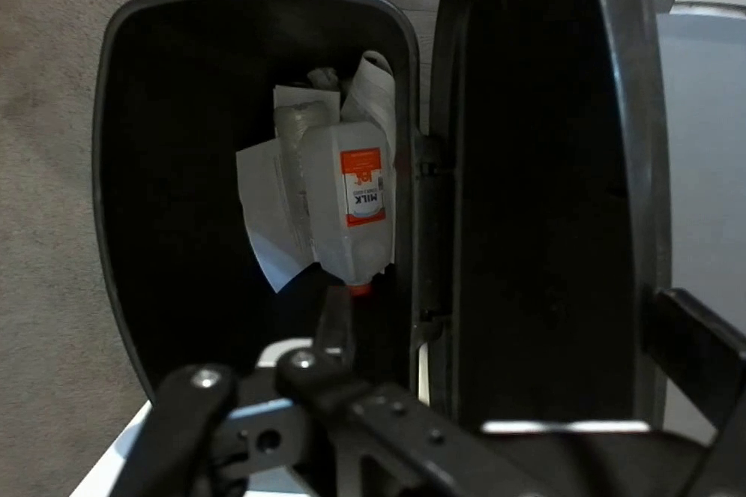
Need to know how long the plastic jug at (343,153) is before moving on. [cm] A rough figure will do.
~25 cm
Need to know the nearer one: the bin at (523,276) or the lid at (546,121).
the lid
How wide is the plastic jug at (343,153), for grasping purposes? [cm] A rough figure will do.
~12 cm
